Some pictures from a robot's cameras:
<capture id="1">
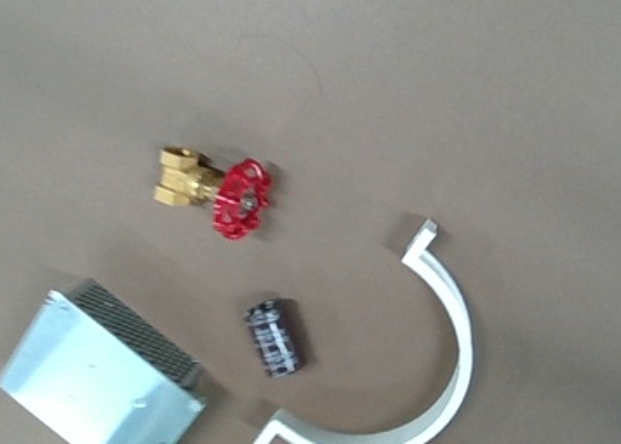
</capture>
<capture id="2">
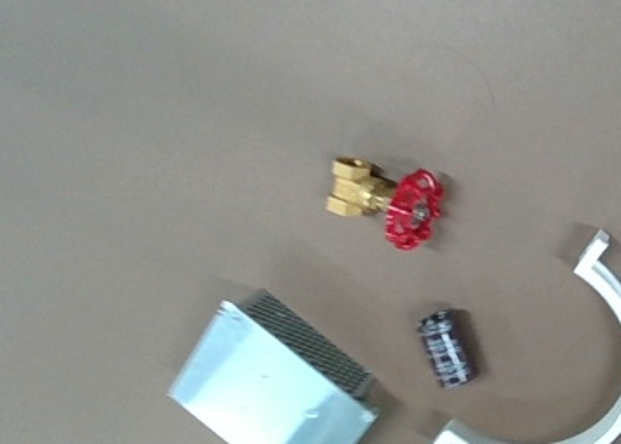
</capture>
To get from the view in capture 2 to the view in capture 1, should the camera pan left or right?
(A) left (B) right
(B) right

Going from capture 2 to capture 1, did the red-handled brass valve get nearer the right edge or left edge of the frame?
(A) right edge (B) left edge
(B) left edge

